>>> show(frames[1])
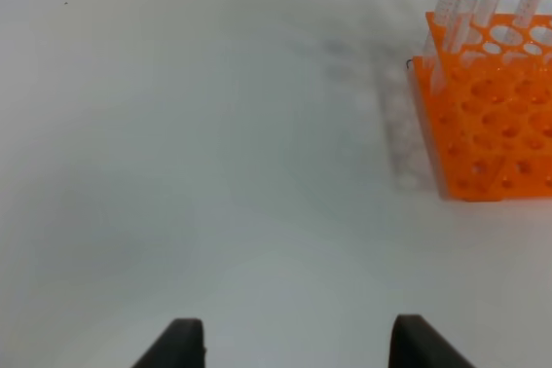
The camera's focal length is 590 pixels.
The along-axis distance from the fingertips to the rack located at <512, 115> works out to 28.5 centimeters.
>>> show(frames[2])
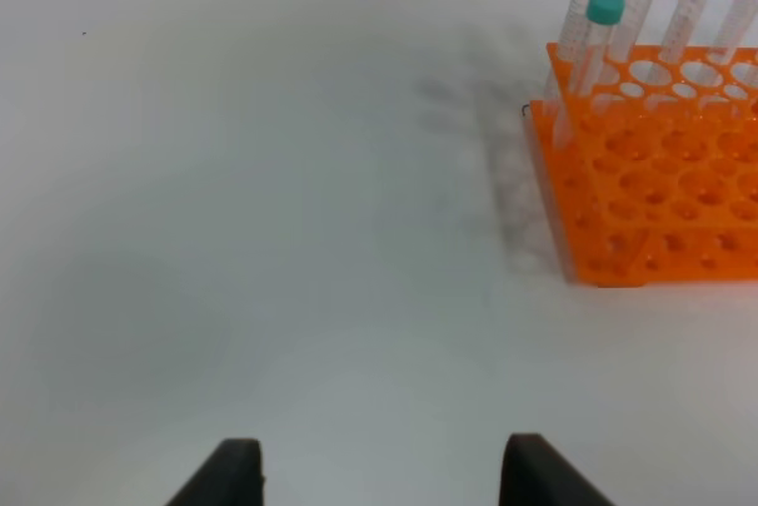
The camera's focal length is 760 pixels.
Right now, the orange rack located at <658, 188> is 31.9 centimeters from the gripper tips.
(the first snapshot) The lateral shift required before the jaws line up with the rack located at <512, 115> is 15.0 centimeters to the right.
